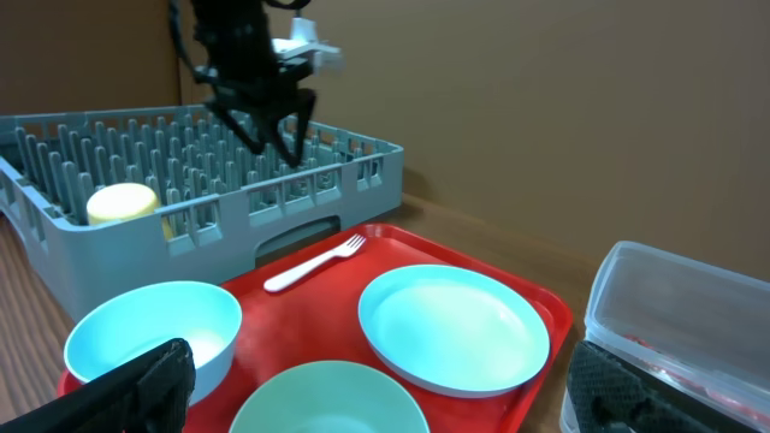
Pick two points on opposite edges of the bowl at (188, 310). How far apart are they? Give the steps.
Physical size: about 12.0 cm
Edge pixels: (80, 320), (234, 350)
Size in the image = sqrt((234 - 80)^2 + (350 - 320)^2) = 157 px
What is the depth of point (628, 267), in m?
0.374
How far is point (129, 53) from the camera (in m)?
0.847
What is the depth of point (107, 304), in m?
0.309
